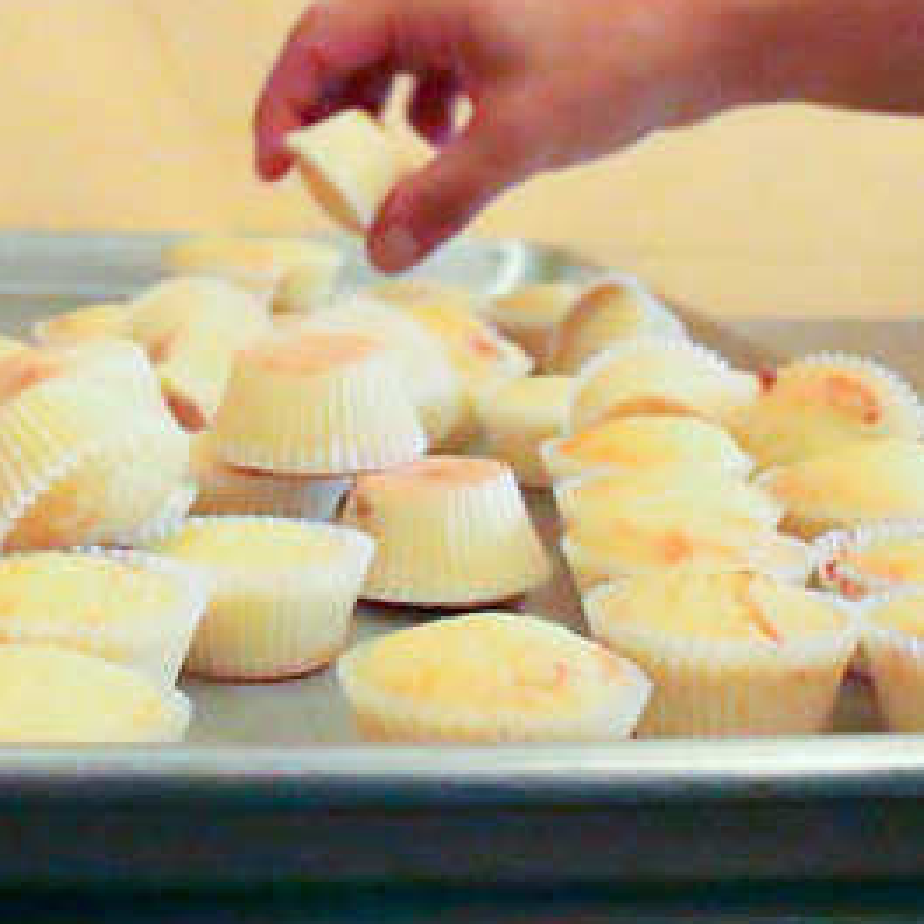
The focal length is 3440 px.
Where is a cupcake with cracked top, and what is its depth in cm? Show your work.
Position in the image: (491, 684)
Endpoints: (341, 680), (645, 687)
Span in the image = √((645 − 341)² + (687 − 680)²) = 304 px
Actual span ≈ 4.8 cm
Distance = focal length × actual span ÷ span in the image = 3440 × 4.8 ÷ 304 = 54.3 cm
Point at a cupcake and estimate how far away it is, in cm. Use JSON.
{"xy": [26, 701], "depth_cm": 51.5}
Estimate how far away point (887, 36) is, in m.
0.650
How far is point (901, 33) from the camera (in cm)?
64.8
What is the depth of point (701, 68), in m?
0.674
